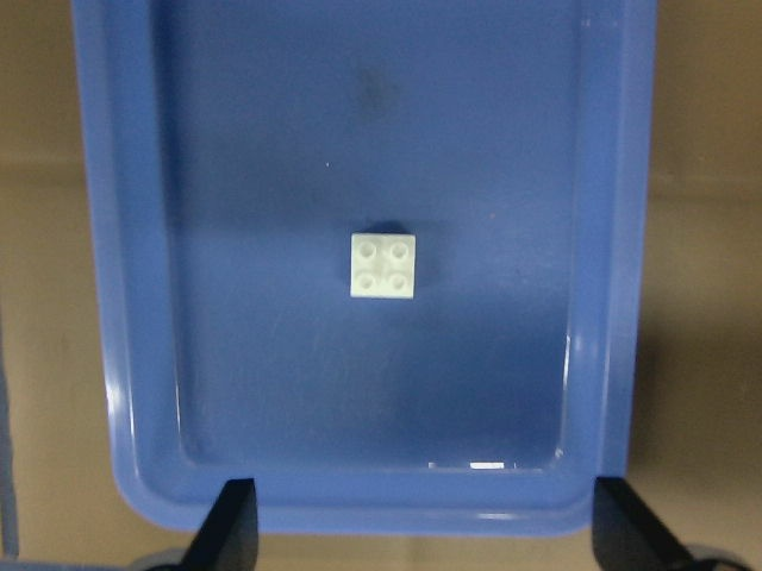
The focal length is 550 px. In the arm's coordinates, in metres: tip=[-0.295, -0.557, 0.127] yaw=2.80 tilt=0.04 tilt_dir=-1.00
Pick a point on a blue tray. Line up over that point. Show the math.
Blue tray: at (260, 131)
Going straight down, the gripper lands at: (417, 368)
Gap right in the picture ≈ -0.081 m
Gap up in the picture ≈ 0.129 m
Picture right, in the arm's axes = (cos(yaw), sin(yaw)) = (cos(2.80), sin(2.80)) = (-0.942, 0.335)
Picture up, in the arm's axes = (-sin(yaw), cos(yaw)) = (-0.335, -0.942)
Move = gap right · picture right + gap up · picture up = -0.081 · (-0.942, 0.335) + 0.129 · (-0.335, -0.942) = (0.033, -0.149) m
Target = tip + move = (-0.295, -0.557) + (0.033, -0.149) = (-0.262, -0.706) m
Length of the move = √(0.033² + (-0.149)²) = 0.153 m
Lined up before moving (within 0.02 m)? 0.153 ≥ 0.02, so no
